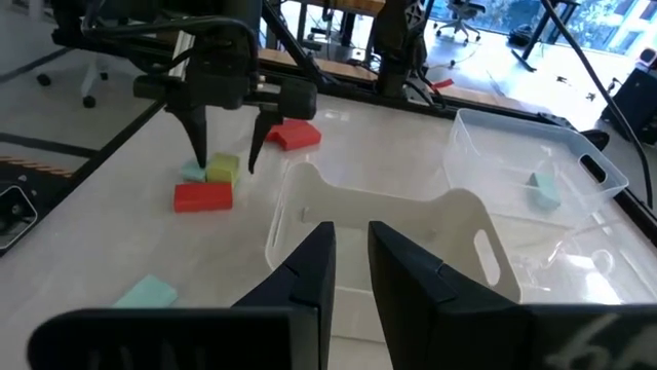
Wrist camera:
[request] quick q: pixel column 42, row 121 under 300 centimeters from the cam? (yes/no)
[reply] Yes.
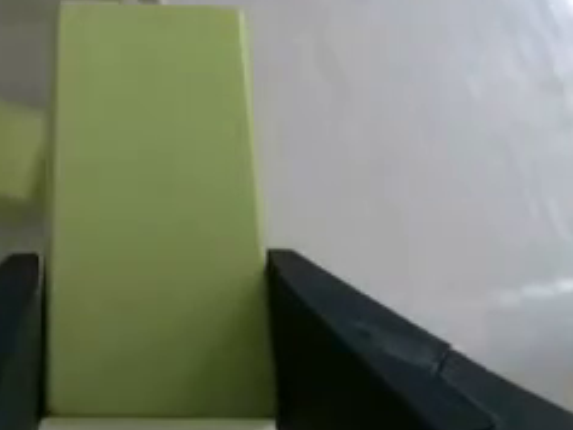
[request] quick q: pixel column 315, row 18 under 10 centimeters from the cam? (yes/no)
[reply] No.
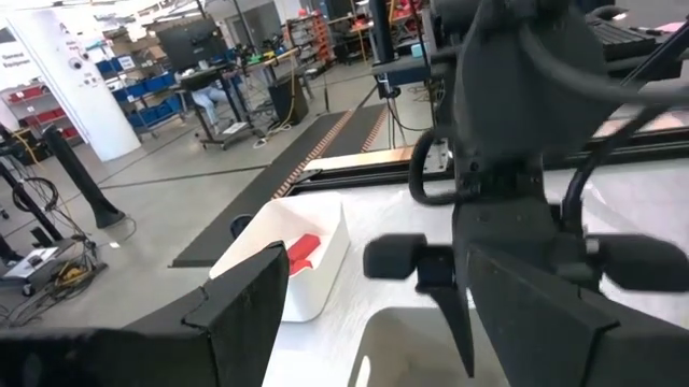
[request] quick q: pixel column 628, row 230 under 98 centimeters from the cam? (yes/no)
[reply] Yes.
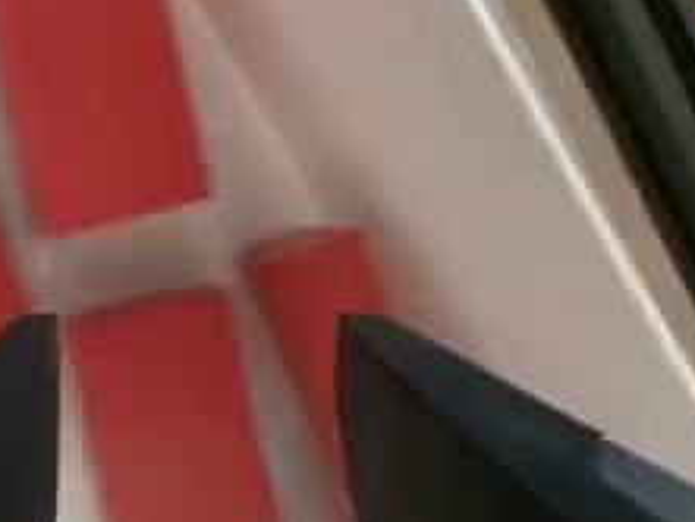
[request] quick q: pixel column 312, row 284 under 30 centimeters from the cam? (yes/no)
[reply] Yes.
